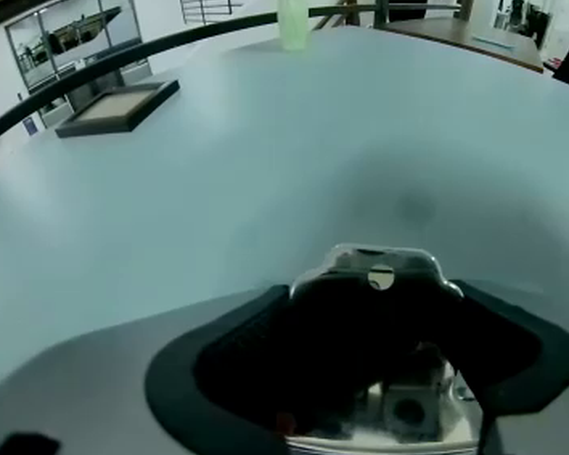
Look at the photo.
[request] Find any table and give the pixel. It may not be in the frame, in which case answer 'none'.
[reply] 331,161
